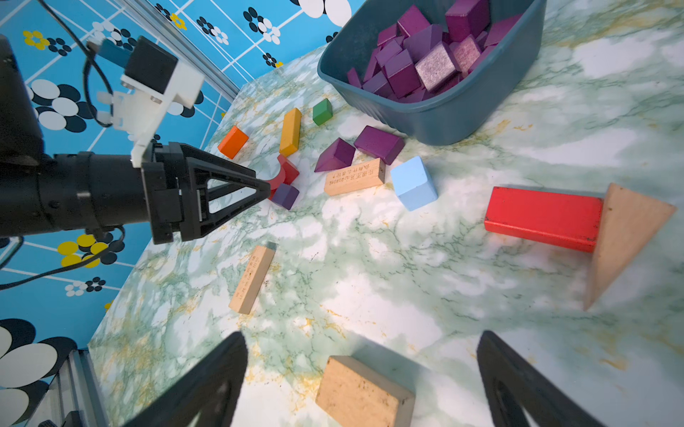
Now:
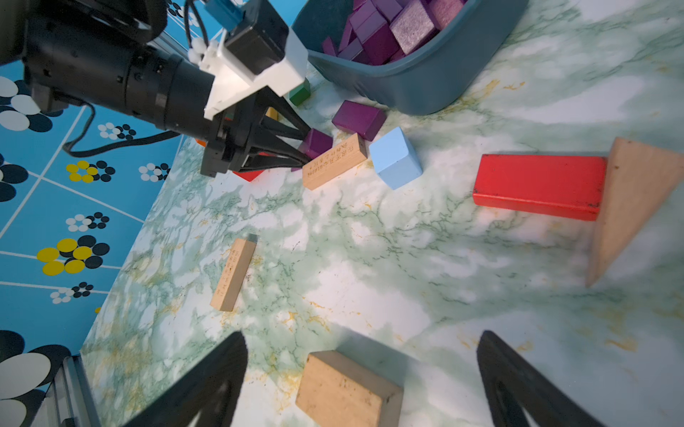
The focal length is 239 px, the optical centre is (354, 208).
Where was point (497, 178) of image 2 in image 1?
[506, 209]
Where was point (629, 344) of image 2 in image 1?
[620, 364]
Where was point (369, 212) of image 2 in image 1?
[386, 230]
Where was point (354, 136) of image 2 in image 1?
[376, 160]
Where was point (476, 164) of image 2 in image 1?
[487, 195]
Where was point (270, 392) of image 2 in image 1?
[285, 393]
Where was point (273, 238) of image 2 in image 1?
[292, 247]
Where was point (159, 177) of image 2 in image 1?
hidden
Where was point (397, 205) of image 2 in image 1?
[412, 226]
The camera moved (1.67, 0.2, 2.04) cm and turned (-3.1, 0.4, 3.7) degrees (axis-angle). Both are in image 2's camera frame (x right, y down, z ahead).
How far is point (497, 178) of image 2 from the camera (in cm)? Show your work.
In image 1: (506, 209)
Lens distortion: small
With the camera's turn undone = (506, 209) rotated by (3.1, -0.4, -3.7) degrees = (503, 186)
Disparity in y = 186 − 178 = 8 px, too small to triangulate
Estimated depth ≈ 14.9 cm
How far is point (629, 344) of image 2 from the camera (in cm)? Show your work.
In image 1: (620, 364)
Lens distortion: small, but non-square pixels can throw off triangulation
Estimated depth ≈ 10.8 cm
